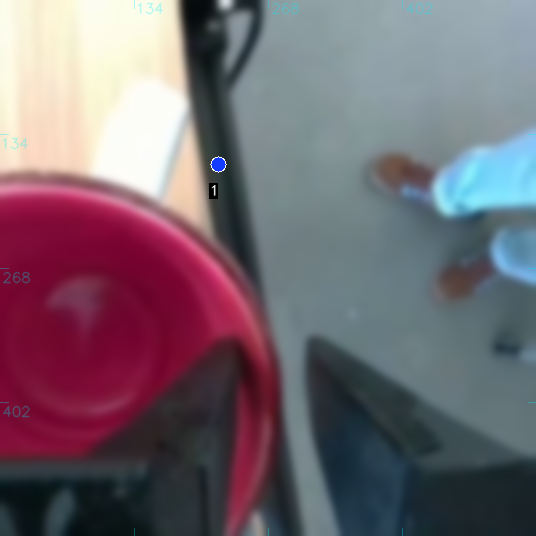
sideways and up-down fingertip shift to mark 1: Left 1.6 centimetres / up 2.5 centimetres.
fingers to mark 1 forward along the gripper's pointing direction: 13.5 centimetres.
